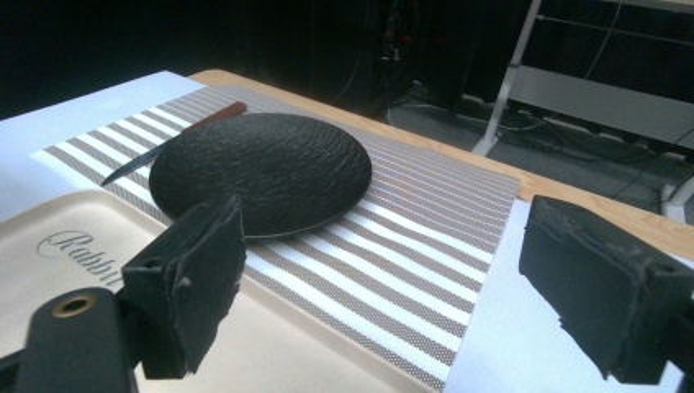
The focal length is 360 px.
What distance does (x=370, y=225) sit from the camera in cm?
32.1

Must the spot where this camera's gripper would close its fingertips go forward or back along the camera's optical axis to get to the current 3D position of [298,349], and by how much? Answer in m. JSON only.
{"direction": "forward", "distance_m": 0.112}

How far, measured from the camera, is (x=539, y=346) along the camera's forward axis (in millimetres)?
240

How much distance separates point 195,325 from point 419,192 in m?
0.32

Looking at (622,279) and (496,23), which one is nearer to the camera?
(622,279)

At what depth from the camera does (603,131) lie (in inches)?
72.28

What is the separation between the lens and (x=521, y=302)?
268 mm

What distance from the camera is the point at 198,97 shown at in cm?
50.5

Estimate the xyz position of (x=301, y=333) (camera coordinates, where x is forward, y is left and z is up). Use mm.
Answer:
(233, 29, -89)

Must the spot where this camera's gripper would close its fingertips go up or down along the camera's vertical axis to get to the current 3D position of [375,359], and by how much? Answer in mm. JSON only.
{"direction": "down", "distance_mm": 89}

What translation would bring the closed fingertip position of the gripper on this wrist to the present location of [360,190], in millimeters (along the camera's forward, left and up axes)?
(211, -5, 14)

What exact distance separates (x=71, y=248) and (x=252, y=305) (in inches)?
6.19

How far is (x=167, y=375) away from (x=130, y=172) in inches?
13.79

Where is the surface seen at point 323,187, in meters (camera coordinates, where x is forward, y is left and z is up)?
(0.340, 0.021, 0.010)

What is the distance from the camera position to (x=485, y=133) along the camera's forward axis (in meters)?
1.68

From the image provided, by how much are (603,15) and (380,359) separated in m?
1.81

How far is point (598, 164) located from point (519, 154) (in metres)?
0.36

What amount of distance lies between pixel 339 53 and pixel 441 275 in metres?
1.40

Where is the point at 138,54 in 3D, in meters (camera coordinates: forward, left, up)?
(1.101, 0.647, 0.445)

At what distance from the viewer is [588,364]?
0.23 meters

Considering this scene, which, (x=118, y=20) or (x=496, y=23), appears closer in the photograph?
(x=118, y=20)

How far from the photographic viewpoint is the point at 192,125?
442 millimetres

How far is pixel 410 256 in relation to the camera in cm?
29.5

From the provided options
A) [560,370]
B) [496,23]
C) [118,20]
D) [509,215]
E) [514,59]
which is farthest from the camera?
[496,23]

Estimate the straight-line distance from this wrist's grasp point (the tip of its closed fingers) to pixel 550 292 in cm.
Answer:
5.1

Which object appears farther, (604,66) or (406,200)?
(604,66)

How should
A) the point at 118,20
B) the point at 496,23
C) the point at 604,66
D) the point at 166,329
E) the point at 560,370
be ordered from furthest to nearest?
the point at 496,23
the point at 604,66
the point at 118,20
the point at 560,370
the point at 166,329
